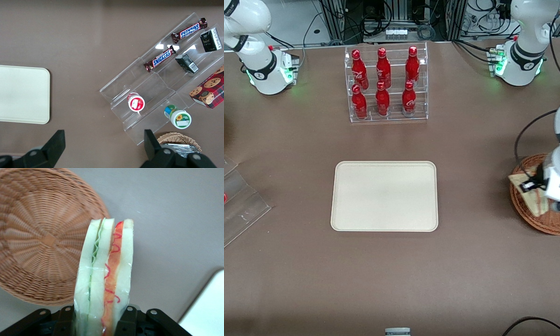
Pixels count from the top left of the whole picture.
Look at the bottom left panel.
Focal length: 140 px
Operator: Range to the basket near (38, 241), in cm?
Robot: About 31.8 centimetres from the camera.
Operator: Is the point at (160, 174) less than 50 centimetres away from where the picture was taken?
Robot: Yes.
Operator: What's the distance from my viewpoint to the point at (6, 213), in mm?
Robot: Approximately 299 millimetres.
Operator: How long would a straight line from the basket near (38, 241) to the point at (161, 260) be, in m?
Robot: Approximately 0.297 metres.
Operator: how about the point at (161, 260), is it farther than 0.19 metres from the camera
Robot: Yes.
